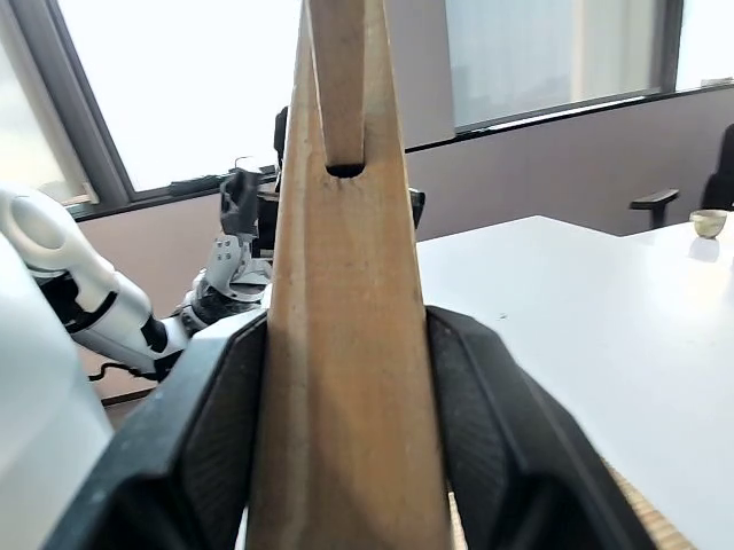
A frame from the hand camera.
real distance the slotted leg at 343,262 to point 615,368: 42.8 cm
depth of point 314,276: 9.3 cm
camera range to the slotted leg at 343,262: 9.4 cm
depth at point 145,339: 36.2 cm
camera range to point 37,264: 26.6 cm
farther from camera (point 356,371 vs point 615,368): point 615,368
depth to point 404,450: 7.5 cm
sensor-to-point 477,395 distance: 6.2 cm
